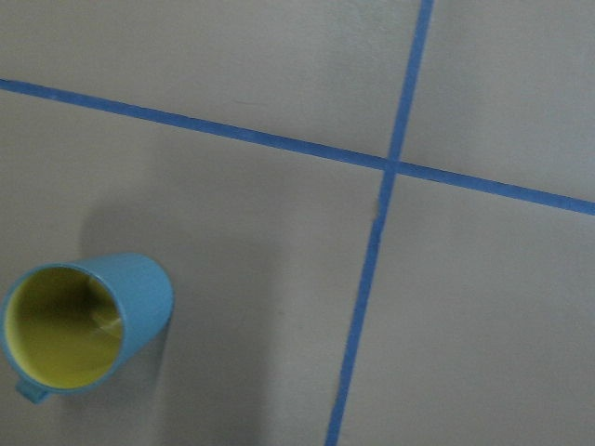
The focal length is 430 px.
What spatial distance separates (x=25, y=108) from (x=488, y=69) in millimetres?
382

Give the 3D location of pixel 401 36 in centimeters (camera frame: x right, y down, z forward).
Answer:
(8.3, -14.9, 34.6)

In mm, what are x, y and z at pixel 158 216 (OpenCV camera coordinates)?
(-116, -5, 357)

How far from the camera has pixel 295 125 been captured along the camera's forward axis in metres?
0.351

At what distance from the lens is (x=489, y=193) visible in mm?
347

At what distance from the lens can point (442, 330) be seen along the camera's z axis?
35.1cm

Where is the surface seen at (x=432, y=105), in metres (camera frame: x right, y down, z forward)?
(0.108, -0.094, 0.347)

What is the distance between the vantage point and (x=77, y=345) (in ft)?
1.063

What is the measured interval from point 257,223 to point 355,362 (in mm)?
140

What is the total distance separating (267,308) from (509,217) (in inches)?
8.27

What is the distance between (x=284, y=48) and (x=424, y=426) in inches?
13.03

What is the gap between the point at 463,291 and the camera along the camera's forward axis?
0.350 m

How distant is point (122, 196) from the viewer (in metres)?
0.358

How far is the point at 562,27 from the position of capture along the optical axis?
13.46 inches

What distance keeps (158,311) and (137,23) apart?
9.25 inches

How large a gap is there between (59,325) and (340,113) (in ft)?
0.892

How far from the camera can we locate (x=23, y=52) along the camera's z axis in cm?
35.8

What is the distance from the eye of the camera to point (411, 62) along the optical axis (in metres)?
0.347
